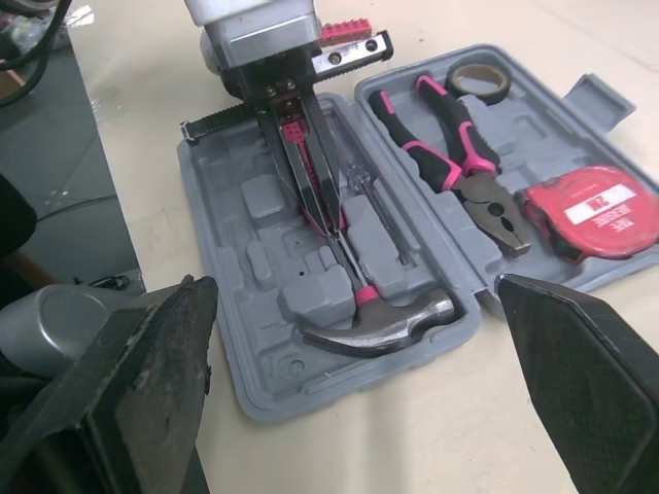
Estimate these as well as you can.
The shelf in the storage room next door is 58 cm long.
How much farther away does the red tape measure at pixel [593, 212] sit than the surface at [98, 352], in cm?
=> 15.9
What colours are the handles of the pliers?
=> The handles of the pliers are black and pink.
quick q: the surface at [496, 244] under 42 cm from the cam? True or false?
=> True
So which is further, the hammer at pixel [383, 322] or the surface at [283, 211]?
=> surface at [283, 211]
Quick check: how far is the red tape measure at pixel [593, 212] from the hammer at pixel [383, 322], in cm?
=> 13.3
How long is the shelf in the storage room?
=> 58 cm
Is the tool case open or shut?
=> It's open.
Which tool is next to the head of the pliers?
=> A tape measure is next to the head of the pliers.
